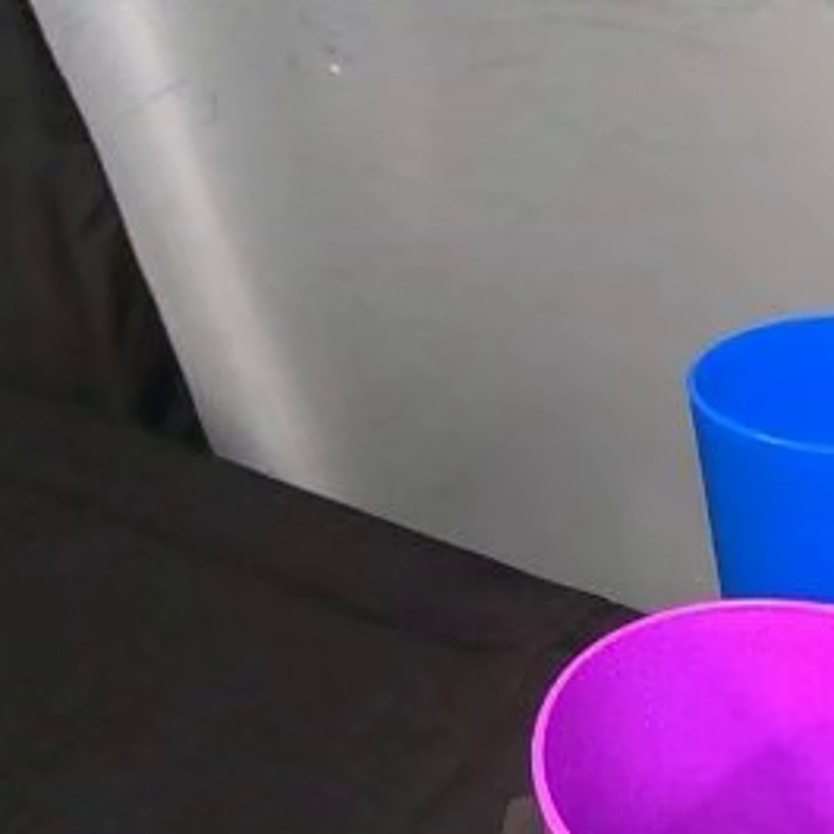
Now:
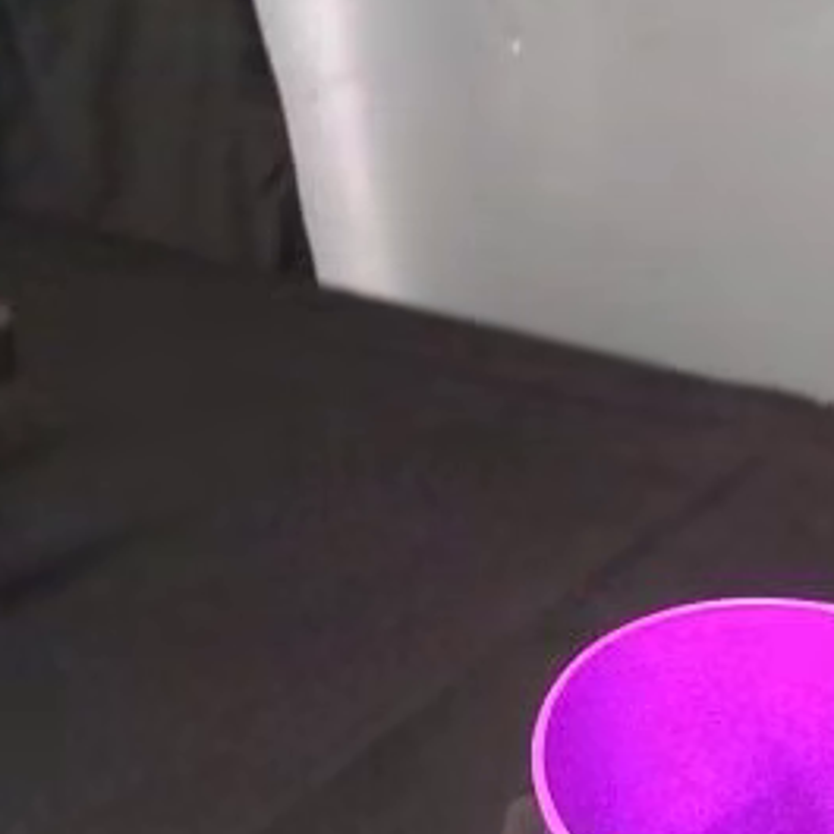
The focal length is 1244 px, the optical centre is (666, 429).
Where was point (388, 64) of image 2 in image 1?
[208, 79]
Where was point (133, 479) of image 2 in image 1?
out of view
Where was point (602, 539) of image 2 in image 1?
out of view
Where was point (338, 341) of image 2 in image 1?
[107, 516]
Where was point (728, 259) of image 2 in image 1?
[579, 296]
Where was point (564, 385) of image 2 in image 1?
[337, 584]
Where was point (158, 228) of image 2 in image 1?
out of view
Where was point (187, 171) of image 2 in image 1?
out of view
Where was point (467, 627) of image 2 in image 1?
out of view
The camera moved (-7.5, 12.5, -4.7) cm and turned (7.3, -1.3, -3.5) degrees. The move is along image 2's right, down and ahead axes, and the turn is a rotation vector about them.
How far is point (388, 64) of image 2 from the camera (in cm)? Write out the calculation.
Match in image 1: (208, 79)
Lens distortion: small
Corrected for the turn = (208, 79) rotated by (-7.3, 1.3, 3.5) degrees = (269, 222)
Parallax in y = 222 - 64 = 158 px
Pixels from centre = 222 - 429 = -207 px
Depth = (focal length * move down - pixels from centre * move ahead) / parallax = (1244 * 12.5 - (-207) * (-4.7)) / 158 = (15550 - 972.9) / 158 = 14577.1 / 158 = 92.3 cm
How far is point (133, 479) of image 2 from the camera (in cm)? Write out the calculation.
Match in image 1: out of view, so can't triangulate
Depth ~ 43.7 cm
